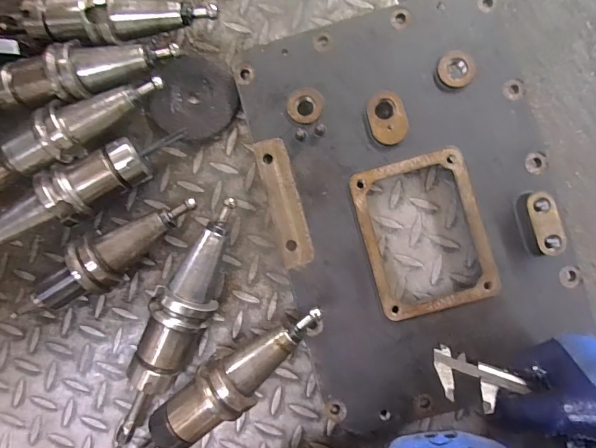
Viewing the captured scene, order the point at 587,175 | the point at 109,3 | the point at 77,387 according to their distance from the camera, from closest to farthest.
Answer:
1. the point at 109,3
2. the point at 77,387
3. the point at 587,175

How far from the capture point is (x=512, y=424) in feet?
1.017

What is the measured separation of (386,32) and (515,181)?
0.193 metres

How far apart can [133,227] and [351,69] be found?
264mm

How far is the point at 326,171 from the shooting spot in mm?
402

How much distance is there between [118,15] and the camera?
0.388m

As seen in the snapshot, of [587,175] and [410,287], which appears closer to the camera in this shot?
[410,287]

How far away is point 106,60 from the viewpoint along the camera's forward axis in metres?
0.387

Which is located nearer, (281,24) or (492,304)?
(492,304)

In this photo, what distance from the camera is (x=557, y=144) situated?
2.435 feet

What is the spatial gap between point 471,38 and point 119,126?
1.210ft

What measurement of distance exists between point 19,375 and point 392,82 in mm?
496

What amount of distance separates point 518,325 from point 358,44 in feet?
1.027

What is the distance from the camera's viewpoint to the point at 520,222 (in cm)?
38.8

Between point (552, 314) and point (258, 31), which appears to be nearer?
point (552, 314)

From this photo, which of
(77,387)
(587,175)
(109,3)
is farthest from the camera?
(587,175)

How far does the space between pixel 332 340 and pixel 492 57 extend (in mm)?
318

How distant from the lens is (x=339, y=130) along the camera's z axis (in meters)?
0.401

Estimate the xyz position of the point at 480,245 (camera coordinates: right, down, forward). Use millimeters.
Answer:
(174, 21, 389)

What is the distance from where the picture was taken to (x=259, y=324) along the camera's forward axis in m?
0.419

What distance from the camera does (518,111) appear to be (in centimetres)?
39.5

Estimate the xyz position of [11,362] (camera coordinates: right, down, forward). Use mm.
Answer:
(-309, 149, 432)

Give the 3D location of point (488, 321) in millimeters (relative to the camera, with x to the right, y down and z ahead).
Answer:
(183, 94, 389)
